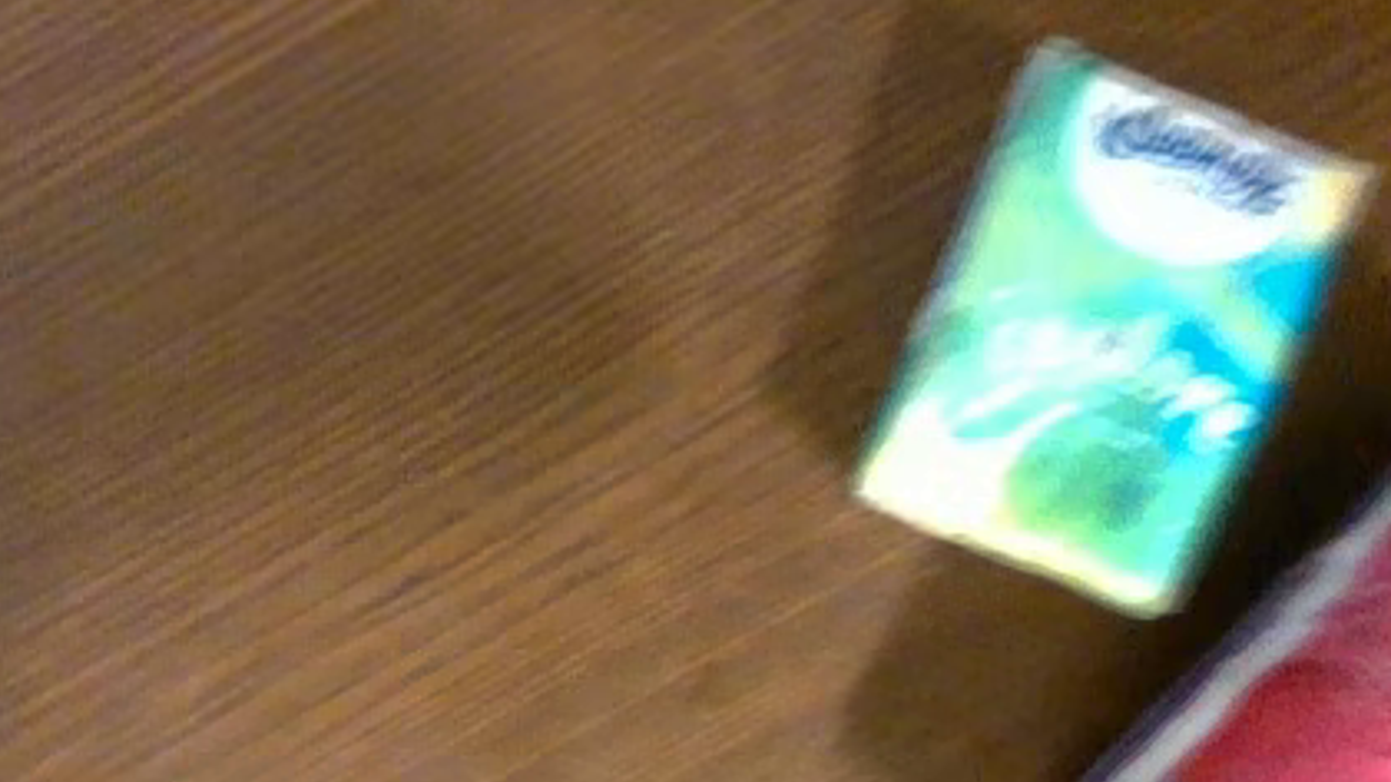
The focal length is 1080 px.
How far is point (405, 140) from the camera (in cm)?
18.5
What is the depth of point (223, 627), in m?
0.185
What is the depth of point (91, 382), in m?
0.183
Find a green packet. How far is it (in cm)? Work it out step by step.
Pixel: (1131, 283)
Endpoints: (1016, 560), (1205, 104)
Span in pixels = sqrt((1205 - 1016)^2 + (560 - 104)^2) = 494 px
Actual span ≈ 7.3 cm
Distance from the camera = focal length * actual span / span in pixels = 1080 * 7.3 / 494 = 16.0 cm
